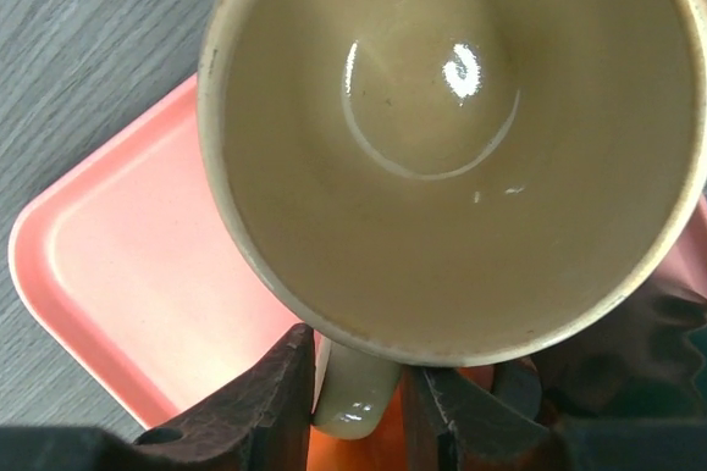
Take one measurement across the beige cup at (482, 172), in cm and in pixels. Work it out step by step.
Actual size ≈ 7.9 cm
Edge pixels: (208, 172), (706, 172)
Apparent size = 706 − 208 = 498 px
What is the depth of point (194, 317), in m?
0.206
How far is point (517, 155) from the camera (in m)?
0.127
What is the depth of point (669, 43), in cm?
7.9
